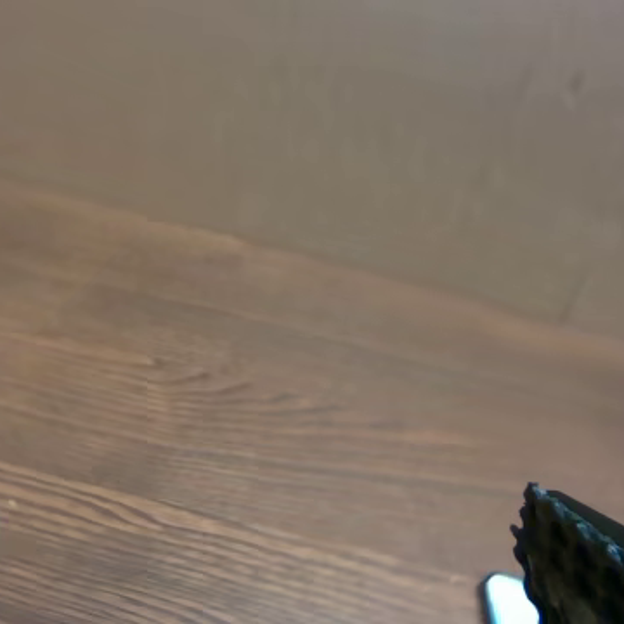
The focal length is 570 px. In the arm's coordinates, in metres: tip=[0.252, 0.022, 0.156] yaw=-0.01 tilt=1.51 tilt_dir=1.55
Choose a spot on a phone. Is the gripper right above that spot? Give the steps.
Phone: pixel (510, 597)
Going straight down, the gripper lands: below the picture
Error right in the picture ≈ 0.172 m
Error up in the picture ≈ 0.111 m
Picture right, in the arm's axes = (cos(yaw), sin(yaw)) = (cos(-0.01), sin(-0.01)) = (1.000, -0.010)
Picture up, in the arm's axes = (-sin(yaw), cos(yaw)) = (0.010, 1.000)
Move = error right × picture right + error up × picture up = 0.172 × (1.000, -0.010) + 0.111 × (0.010, 1.000) = (0.173, 0.109) m
Goal = tip + move = (0.252, 0.022) + (0.173, 0.109) = (0.425, 0.131) m
Distance to move = √(0.173² + 0.109²) = 0.204 m
Lined up (within 0.02 m)? 0.204 ≥ 0.02, so no
